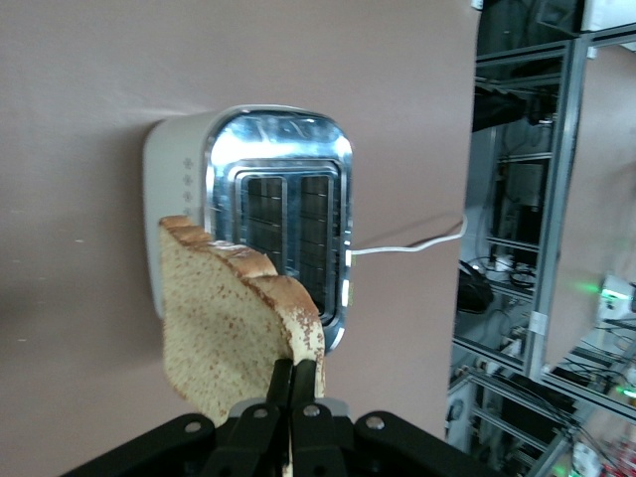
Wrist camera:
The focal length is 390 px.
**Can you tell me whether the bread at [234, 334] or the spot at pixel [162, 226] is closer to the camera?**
bread at [234, 334]

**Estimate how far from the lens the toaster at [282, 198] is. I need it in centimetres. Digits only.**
32.4

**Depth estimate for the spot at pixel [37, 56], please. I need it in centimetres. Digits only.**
34.4

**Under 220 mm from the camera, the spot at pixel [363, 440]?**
Yes.

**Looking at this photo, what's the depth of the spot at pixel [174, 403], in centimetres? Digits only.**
49.2

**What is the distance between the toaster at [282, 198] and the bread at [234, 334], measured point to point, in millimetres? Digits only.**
169

